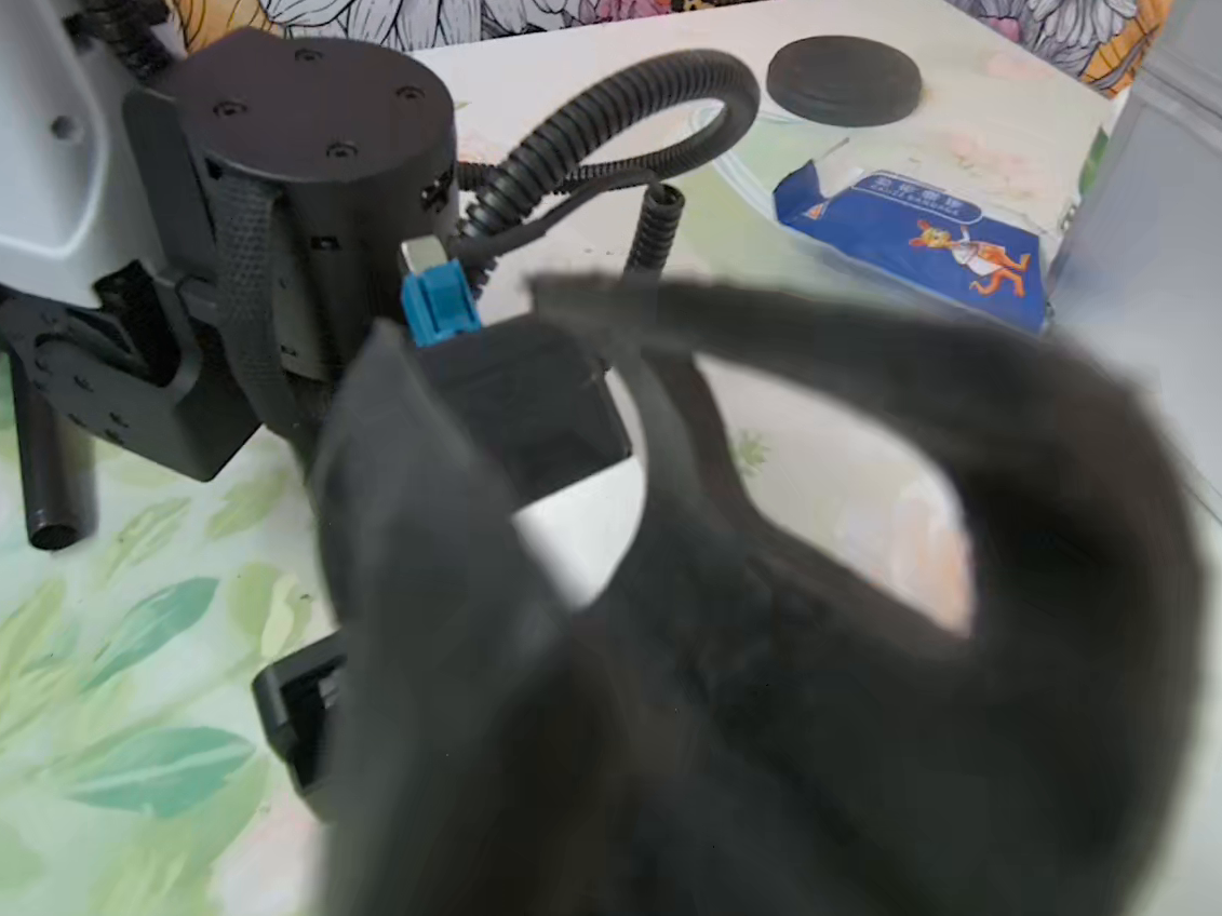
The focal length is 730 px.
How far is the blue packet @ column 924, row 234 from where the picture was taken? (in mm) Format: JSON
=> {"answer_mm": 364}
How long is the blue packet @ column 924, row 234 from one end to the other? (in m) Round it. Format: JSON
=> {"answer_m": 0.13}
